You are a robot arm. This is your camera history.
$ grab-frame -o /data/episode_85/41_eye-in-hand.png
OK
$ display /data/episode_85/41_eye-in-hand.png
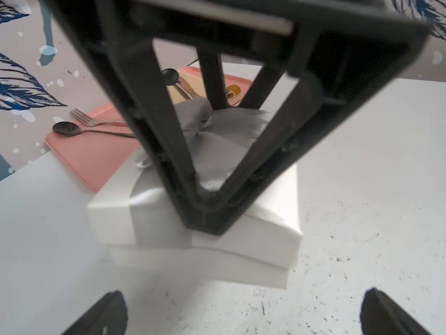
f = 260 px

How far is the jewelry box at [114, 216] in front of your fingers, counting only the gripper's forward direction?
10 millimeters
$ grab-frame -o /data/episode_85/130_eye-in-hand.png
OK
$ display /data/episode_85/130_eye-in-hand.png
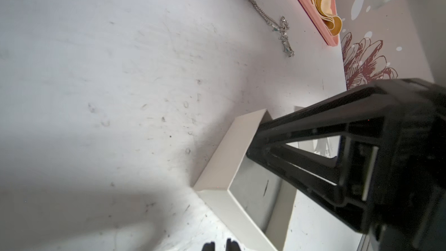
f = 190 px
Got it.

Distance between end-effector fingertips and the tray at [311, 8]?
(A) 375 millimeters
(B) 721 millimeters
A
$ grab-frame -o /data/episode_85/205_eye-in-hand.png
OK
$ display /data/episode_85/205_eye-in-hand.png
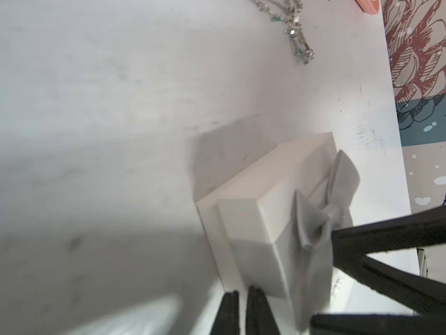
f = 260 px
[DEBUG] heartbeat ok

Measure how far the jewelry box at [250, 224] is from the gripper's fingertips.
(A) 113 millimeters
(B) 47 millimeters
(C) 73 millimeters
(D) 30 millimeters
D
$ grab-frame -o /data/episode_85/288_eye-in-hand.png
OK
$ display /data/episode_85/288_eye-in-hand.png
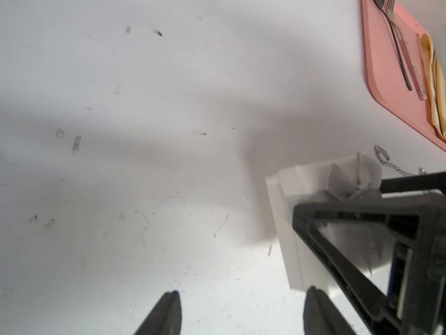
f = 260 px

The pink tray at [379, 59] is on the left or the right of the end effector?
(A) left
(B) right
B
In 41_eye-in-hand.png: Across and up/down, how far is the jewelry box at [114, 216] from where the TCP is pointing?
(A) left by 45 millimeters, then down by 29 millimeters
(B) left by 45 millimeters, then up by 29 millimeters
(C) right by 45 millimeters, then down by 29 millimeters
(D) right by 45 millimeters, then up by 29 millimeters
B
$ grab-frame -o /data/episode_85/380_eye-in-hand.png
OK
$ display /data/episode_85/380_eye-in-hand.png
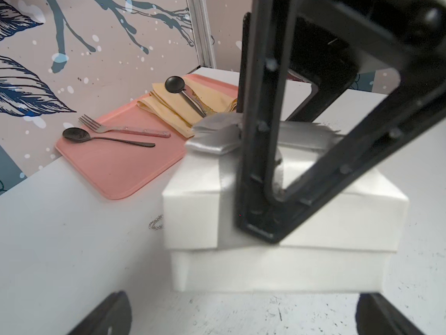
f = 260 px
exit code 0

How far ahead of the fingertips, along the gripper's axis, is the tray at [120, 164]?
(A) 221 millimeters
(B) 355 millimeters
B
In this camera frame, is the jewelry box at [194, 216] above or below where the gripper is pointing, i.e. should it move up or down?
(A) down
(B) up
B
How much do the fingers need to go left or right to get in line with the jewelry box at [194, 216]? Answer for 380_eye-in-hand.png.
Left by 14 millimeters
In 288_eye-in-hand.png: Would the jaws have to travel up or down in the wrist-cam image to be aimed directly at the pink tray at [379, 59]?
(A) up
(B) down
A
